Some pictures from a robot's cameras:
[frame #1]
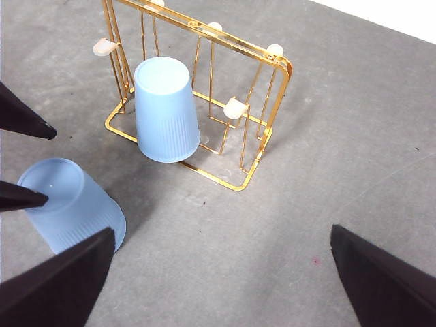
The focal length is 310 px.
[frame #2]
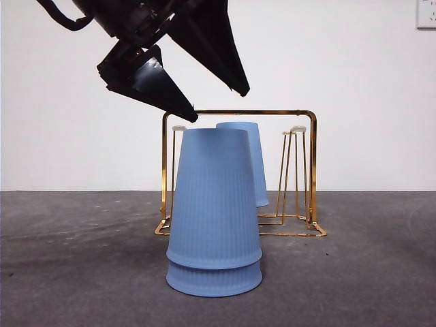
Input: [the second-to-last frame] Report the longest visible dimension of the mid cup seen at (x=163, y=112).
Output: 123 mm
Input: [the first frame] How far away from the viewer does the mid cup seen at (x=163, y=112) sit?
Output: 323 mm
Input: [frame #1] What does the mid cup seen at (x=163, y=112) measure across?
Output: 68 mm
